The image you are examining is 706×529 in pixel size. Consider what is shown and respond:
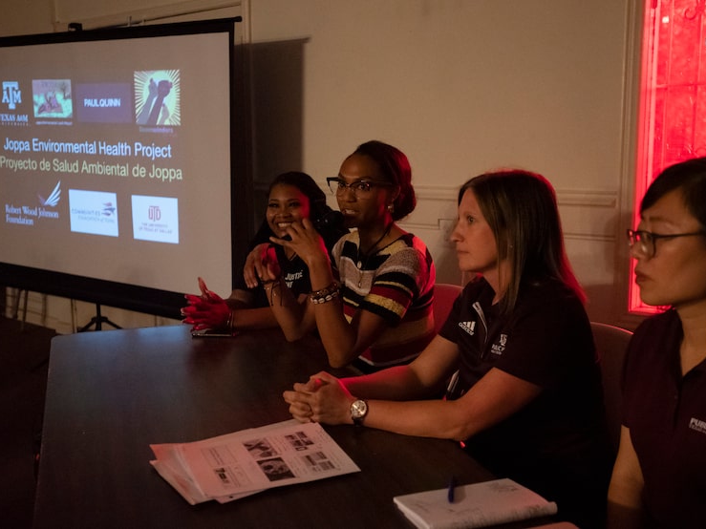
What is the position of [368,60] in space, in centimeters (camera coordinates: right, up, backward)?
(8, 100, -365)

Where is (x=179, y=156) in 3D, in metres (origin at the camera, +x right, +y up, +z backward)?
(-0.96, 0.60, -4.10)

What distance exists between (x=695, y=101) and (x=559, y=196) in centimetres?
60

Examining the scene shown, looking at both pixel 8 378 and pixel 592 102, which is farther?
pixel 8 378

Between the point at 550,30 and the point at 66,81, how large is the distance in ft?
9.82

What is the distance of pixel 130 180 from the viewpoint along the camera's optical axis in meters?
4.35

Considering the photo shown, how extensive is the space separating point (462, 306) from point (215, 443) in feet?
2.27

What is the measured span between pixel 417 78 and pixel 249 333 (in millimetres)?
1699

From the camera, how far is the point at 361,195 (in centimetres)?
219

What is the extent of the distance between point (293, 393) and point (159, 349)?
2.13ft

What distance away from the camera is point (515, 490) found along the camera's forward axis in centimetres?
126

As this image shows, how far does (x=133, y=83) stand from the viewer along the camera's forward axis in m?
4.22

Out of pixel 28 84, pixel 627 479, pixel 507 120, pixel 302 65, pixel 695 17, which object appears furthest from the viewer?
pixel 28 84

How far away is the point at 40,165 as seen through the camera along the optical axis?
15.7 feet

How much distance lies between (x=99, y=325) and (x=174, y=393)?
3.31 meters

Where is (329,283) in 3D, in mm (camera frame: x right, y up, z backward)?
(-67, -52, -2081)

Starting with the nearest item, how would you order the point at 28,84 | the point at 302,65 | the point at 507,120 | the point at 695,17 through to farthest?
1. the point at 695,17
2. the point at 507,120
3. the point at 302,65
4. the point at 28,84

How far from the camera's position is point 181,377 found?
1856mm

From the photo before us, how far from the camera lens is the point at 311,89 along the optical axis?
394 centimetres

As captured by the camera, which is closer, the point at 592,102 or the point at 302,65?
the point at 592,102

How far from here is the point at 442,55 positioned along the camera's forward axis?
335cm

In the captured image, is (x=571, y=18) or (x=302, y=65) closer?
(x=571, y=18)

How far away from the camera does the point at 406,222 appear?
3593 millimetres
